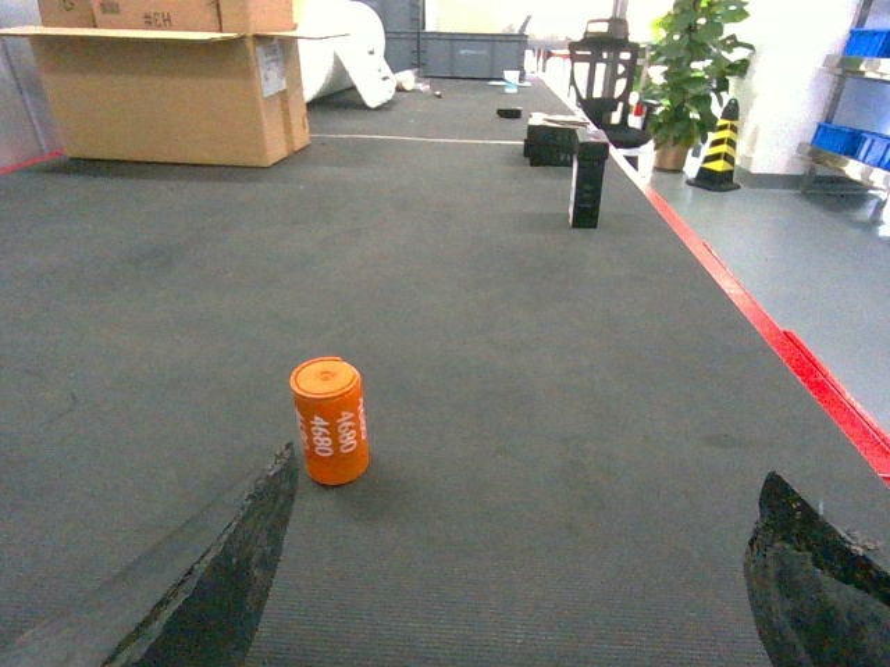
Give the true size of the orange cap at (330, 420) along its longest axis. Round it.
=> The overall length of the orange cap at (330, 420) works out to 9 cm.
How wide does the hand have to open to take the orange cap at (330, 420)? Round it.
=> The physical width of the orange cap at (330, 420) comes out to 4 cm.
